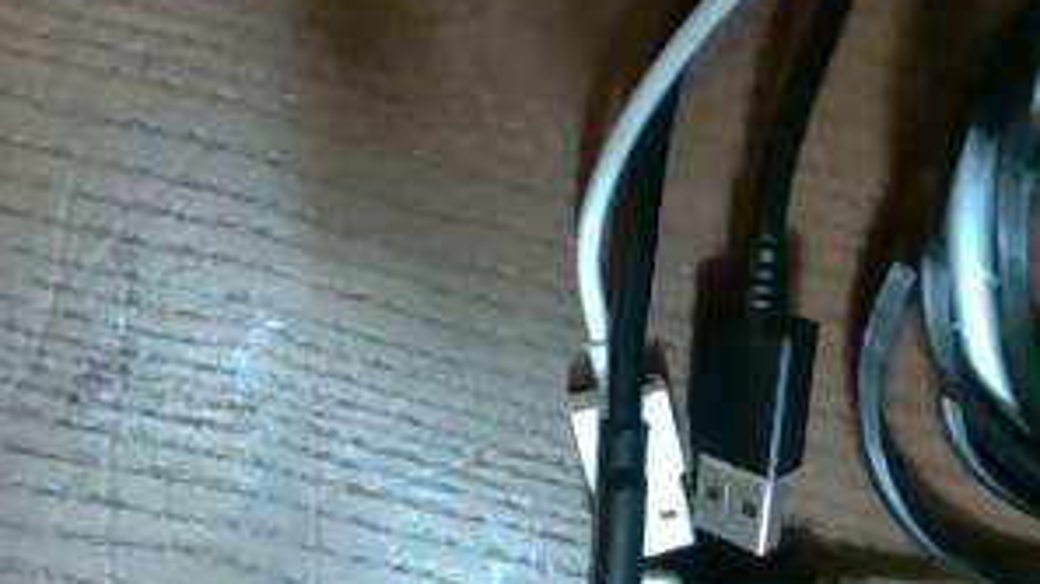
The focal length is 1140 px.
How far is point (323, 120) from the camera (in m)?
0.14
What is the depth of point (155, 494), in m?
0.16
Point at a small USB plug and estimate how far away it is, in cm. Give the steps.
Pixel: (758, 354)
Edge pixels: (733, 544), (758, 318)
Apparent size = √((758 − 733)² + (544 − 318)²) = 227 px
True size ≈ 3.1 cm
Depth = focal length × true size / apparent size = 1140 × 3.1 / 227 = 15.6 cm
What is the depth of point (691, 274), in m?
0.15
